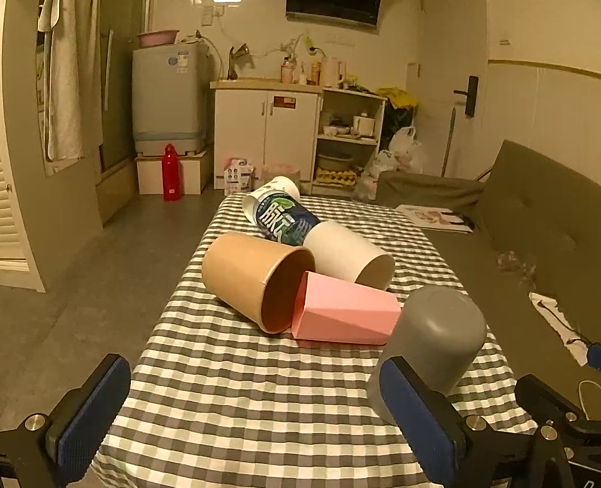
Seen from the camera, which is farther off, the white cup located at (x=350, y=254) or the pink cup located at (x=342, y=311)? white cup
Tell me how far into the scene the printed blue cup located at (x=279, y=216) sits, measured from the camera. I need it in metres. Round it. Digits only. 0.4
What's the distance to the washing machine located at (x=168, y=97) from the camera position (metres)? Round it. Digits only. 1.7
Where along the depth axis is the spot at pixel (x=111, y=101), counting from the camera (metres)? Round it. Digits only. 1.5
